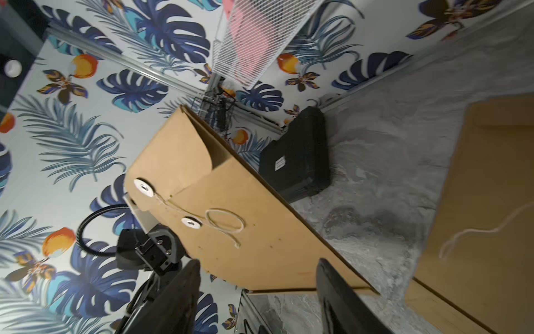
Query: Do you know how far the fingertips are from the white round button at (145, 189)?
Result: 0.179 metres.
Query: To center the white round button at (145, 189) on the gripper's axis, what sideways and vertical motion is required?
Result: Left 0.132 metres / down 0.034 metres.
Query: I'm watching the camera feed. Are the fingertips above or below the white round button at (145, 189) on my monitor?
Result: Below.
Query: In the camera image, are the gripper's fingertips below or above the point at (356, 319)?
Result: Above.
